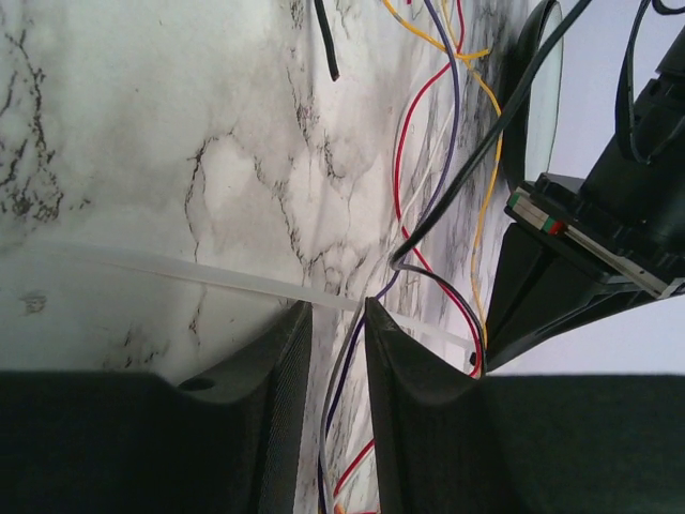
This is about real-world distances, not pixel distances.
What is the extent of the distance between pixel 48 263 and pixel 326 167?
9.6 cm

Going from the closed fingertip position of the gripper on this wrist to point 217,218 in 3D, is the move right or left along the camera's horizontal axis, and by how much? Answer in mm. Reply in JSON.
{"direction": "left", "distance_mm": 28}

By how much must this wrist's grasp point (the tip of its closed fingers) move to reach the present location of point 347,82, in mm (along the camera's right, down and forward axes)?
(7, -85, 9)

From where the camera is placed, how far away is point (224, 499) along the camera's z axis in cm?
5.7

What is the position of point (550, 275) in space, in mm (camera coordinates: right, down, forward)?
(94, 7, 190)

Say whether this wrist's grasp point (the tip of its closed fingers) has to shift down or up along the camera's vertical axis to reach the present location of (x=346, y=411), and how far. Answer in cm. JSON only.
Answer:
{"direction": "down", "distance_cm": 5.2}

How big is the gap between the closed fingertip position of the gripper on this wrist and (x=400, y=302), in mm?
90

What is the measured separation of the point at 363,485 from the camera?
221 mm

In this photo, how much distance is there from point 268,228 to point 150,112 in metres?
0.049

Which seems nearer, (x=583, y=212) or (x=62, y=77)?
(x=62, y=77)

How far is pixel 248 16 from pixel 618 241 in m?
0.163

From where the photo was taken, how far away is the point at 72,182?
0.080 metres

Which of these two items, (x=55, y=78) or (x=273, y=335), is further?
(x=273, y=335)

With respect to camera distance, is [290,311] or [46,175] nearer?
[46,175]

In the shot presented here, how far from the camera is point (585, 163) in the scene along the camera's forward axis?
0.592 m

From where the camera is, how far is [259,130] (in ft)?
0.400

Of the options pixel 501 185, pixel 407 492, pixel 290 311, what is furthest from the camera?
pixel 501 185

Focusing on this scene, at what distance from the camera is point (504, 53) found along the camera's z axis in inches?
14.24

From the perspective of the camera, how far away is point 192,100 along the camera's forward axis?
101 mm

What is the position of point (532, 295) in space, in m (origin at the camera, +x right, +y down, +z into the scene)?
(0.089, 0.017, 0.198)

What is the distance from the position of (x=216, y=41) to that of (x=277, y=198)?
0.047m

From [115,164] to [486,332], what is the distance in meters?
0.193

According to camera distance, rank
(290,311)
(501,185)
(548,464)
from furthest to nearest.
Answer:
(501,185) > (290,311) > (548,464)

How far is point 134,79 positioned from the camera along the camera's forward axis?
88mm

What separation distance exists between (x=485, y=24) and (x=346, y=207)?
224 mm

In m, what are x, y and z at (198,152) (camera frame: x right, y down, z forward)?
(-0.037, -0.027, 0.105)

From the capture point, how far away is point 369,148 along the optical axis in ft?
0.590
